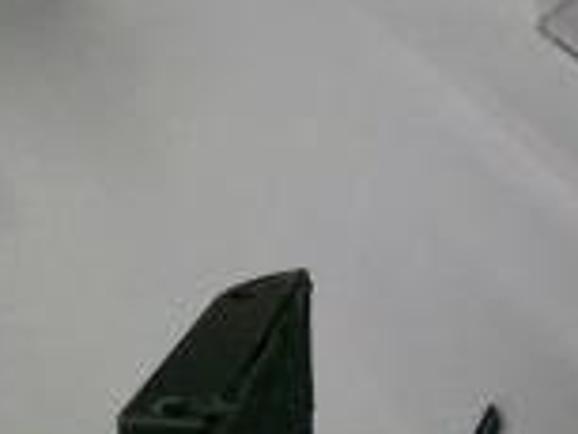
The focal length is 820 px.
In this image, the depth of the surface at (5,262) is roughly 11.7 in.
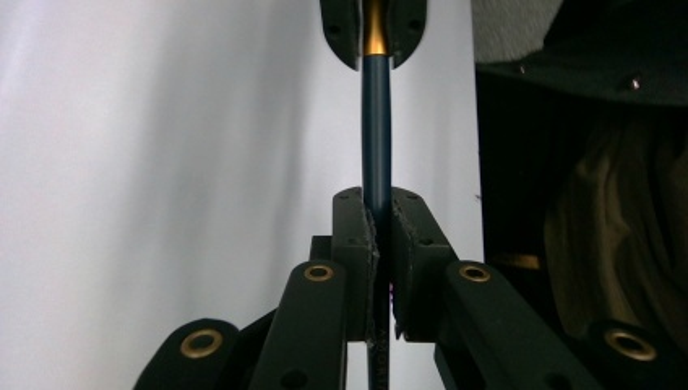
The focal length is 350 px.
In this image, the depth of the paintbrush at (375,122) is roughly 3.6 in.
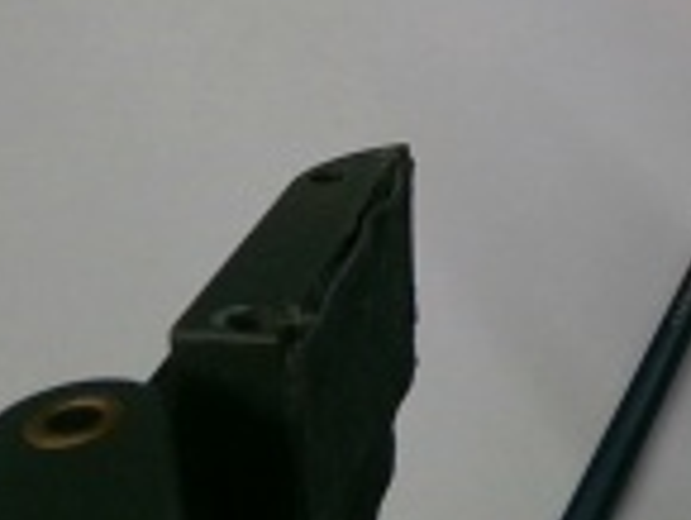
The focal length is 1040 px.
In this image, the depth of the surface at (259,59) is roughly 9.8 in.
